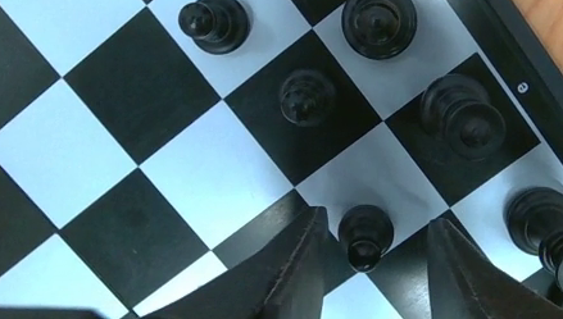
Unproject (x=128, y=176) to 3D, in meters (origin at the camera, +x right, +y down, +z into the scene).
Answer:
(-0.042, 0.005, 0.167)

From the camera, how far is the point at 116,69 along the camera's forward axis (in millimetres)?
160

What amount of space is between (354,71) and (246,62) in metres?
0.029

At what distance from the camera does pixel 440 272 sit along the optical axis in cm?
11.0

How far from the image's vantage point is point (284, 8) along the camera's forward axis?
0.487 feet

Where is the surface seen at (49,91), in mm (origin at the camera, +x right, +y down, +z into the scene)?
(-63, -19, 165)

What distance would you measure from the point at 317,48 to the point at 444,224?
2.30 inches

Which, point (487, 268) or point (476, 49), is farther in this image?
point (476, 49)

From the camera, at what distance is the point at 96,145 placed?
0.167m

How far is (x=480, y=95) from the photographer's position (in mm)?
135

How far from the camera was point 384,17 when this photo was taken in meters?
0.135

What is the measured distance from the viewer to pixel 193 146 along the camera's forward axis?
0.530ft

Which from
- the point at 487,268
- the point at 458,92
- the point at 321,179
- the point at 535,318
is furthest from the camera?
the point at 321,179

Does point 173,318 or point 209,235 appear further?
point 209,235

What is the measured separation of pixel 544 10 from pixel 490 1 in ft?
0.082

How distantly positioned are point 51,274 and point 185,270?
0.040 metres

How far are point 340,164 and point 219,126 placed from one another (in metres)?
0.035

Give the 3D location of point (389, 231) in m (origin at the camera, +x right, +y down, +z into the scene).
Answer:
(0.030, 0.020, 0.152)

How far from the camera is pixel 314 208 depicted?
14.4 cm

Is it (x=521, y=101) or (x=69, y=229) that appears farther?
(x=69, y=229)

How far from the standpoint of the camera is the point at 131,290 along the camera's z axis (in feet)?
0.576

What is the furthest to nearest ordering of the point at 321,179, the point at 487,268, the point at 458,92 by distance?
the point at 321,179 > the point at 458,92 > the point at 487,268

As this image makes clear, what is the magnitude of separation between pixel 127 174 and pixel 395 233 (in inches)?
3.08
